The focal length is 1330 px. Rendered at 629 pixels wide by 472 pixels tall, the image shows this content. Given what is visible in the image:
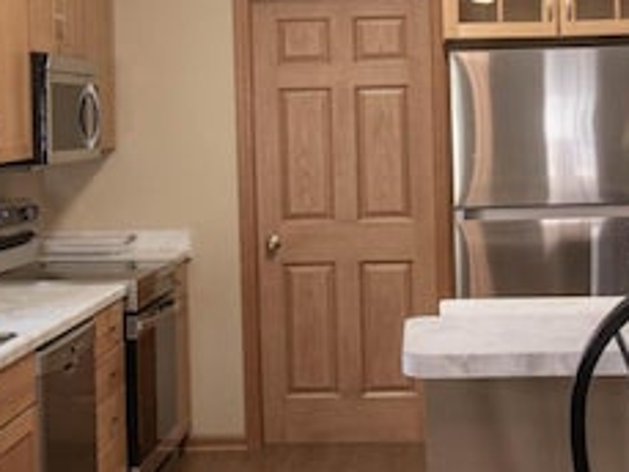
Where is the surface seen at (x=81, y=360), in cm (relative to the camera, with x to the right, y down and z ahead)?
(-67, 36, 387)

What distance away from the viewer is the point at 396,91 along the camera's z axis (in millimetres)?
5596

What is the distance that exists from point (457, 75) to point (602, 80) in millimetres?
531

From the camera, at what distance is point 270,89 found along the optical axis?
5.61m

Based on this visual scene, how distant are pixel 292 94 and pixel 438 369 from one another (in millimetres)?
3658

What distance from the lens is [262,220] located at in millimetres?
5643

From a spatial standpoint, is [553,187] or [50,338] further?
[553,187]

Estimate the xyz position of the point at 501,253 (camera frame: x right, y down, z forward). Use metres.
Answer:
(0.69, 0.06, 4.89)

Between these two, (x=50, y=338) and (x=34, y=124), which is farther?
(x=34, y=124)

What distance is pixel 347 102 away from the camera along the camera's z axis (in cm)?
562

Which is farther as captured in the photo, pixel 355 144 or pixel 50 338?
pixel 355 144

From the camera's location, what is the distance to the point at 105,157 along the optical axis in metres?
5.63

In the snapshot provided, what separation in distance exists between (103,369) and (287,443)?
171 cm

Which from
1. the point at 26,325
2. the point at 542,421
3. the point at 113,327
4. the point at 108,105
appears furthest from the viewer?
the point at 108,105

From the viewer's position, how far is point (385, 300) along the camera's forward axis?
18.5 ft

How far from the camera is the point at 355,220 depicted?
5631 millimetres

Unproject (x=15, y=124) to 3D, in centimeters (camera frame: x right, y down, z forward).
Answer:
(-95, -36, 424)

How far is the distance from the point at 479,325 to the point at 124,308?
7.55 ft

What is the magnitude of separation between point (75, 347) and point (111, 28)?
2.10 meters

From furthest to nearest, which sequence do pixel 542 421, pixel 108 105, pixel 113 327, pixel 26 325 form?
pixel 108 105 > pixel 113 327 > pixel 26 325 > pixel 542 421

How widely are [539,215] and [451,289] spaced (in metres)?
0.70

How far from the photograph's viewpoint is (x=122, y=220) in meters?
5.64

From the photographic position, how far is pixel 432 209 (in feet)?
18.4
